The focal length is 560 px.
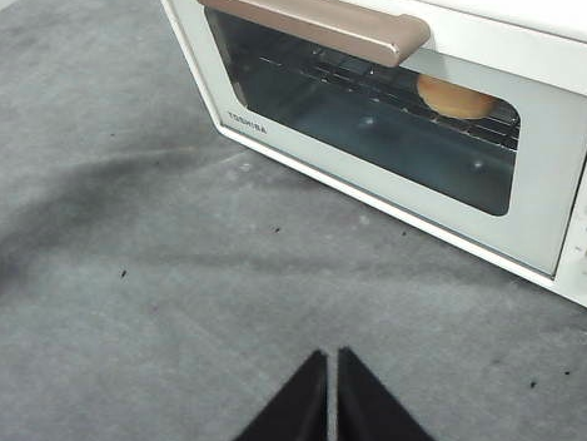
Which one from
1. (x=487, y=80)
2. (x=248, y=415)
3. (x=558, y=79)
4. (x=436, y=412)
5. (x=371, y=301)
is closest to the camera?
(x=558, y=79)

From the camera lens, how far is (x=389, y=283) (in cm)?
39.9

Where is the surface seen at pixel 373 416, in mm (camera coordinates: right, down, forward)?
(13, 32, 90)

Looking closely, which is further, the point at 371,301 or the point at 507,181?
the point at 371,301

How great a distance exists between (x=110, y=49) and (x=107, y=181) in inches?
8.65

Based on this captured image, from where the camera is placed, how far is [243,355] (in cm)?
39.0

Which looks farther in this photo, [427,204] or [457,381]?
[427,204]

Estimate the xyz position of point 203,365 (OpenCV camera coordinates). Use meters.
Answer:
(-0.062, 0.100, 0.391)

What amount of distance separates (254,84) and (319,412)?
1.223ft

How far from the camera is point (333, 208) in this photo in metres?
0.455

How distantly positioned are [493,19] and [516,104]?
43mm

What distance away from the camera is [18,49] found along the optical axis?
2.356ft

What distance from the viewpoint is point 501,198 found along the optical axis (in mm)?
317

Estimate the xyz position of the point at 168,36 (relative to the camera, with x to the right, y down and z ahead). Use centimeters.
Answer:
(-14.4, -21.2, 67.1)

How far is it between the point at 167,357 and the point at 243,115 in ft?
0.655

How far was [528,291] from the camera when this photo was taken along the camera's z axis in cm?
37.2

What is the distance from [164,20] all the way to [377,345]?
50.3 centimetres

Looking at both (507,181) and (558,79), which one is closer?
(558,79)

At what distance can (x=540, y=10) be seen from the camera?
220 millimetres

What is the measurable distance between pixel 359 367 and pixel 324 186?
0.367 m

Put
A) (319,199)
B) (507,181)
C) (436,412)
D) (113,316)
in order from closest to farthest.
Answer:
(507,181), (436,412), (113,316), (319,199)

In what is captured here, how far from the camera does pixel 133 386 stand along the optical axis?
392mm

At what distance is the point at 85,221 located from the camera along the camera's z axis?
0.505 m
